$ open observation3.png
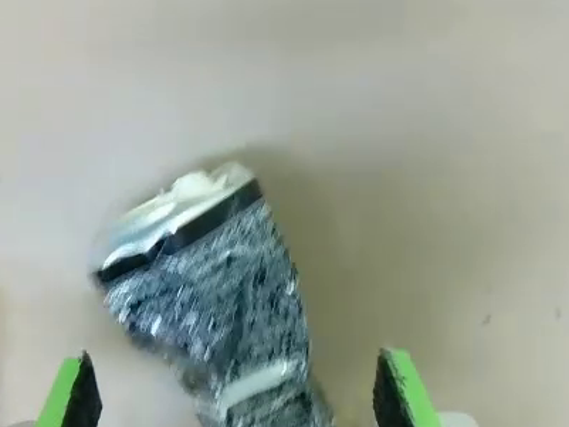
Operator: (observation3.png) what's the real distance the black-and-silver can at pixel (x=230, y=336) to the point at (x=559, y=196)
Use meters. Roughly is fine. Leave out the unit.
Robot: 0.14
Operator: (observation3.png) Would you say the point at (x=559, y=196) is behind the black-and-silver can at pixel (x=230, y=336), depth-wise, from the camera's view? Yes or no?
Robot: Yes.
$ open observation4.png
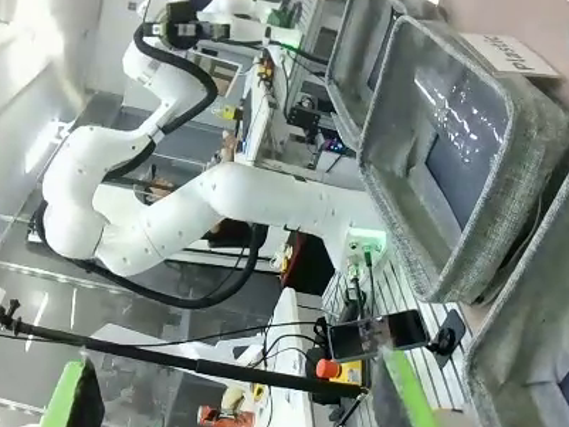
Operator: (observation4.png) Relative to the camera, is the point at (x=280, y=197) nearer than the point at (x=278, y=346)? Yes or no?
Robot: Yes.
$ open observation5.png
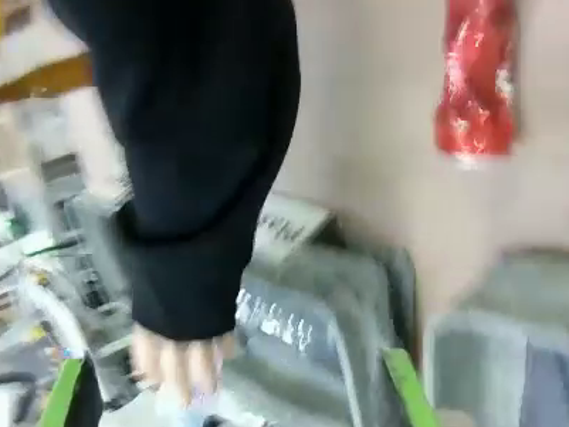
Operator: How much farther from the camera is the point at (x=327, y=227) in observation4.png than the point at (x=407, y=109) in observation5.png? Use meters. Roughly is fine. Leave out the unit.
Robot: 0.71
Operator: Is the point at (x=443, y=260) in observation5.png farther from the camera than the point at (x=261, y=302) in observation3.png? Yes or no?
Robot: Yes.
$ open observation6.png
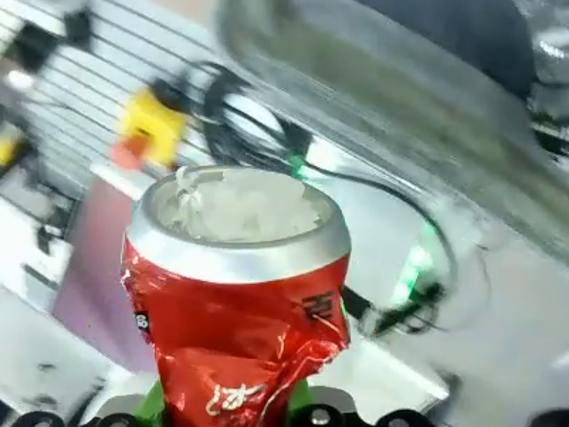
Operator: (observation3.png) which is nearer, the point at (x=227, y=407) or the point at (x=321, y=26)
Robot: point at (x=227, y=407)
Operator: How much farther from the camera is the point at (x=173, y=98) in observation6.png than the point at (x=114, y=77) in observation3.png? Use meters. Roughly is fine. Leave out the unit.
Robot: 0.42
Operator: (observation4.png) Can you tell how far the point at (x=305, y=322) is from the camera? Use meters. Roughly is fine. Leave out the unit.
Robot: 1.25
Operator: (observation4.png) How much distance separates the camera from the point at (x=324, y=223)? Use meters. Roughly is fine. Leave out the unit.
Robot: 1.08
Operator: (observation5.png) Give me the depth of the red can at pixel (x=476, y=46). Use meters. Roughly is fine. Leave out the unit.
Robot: 0.27
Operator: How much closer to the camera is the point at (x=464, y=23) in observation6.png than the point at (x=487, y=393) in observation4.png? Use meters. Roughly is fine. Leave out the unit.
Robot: 0.10
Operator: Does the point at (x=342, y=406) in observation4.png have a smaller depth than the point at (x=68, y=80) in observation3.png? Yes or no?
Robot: No.
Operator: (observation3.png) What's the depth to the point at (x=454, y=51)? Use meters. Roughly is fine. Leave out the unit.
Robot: 0.17
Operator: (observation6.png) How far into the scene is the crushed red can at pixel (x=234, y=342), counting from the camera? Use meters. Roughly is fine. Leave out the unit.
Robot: 0.11
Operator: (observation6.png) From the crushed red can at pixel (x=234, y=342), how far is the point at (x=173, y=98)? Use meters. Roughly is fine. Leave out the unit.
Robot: 0.52
